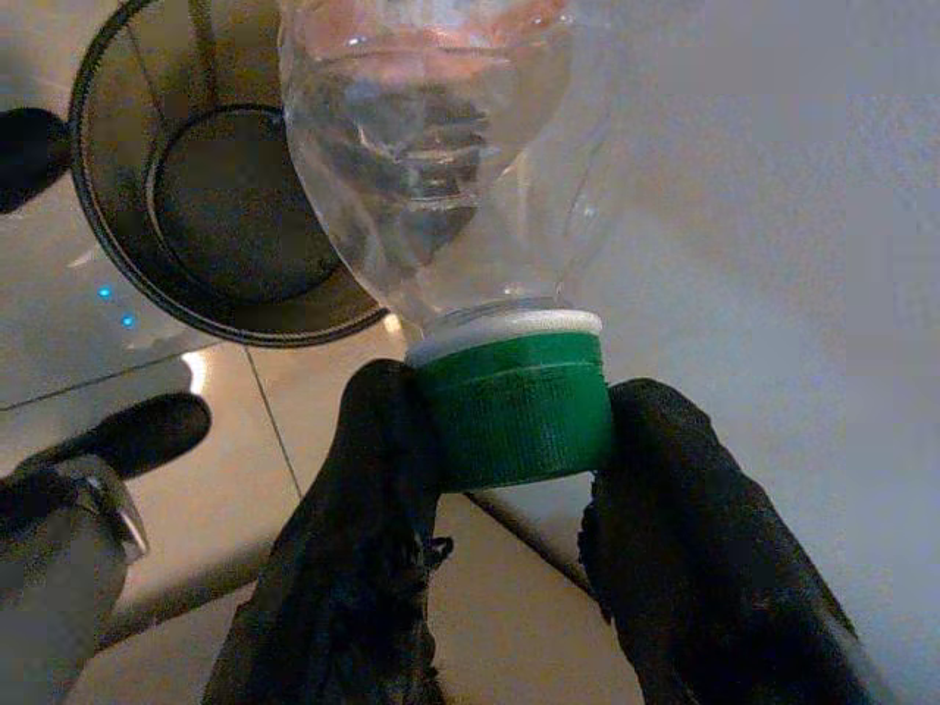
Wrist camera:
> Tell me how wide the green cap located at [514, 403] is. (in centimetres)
2.5
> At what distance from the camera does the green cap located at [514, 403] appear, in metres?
0.079
